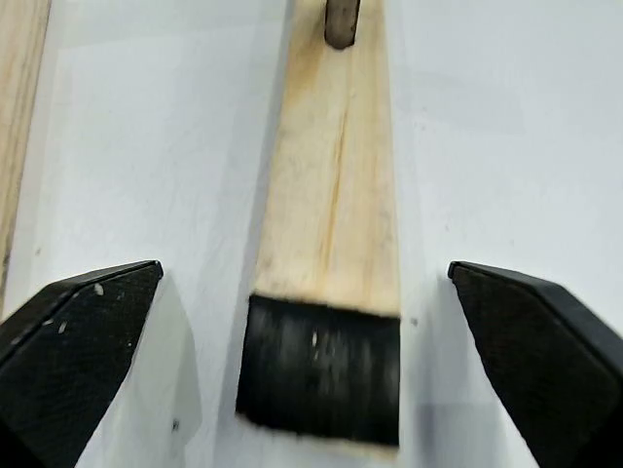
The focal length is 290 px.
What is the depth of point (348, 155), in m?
0.10
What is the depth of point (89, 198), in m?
0.11
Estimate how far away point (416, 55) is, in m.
0.14
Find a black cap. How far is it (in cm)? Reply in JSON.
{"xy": [319, 370], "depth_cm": 7.8}
